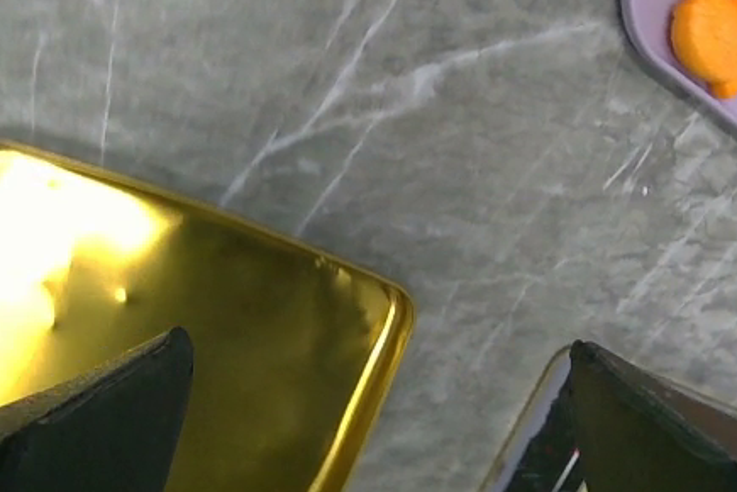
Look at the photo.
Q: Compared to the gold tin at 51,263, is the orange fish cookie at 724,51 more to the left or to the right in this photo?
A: right
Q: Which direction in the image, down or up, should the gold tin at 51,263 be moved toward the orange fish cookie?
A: up
